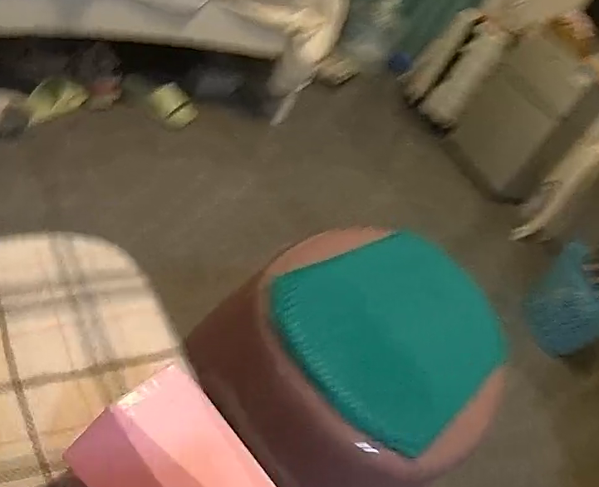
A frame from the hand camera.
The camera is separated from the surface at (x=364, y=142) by 2.00m.
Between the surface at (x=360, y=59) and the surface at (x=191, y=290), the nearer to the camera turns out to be the surface at (x=191, y=290).
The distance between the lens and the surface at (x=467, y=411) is 0.44m.
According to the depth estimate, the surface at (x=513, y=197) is 2.41m from the camera.
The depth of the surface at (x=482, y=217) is 2.13m.
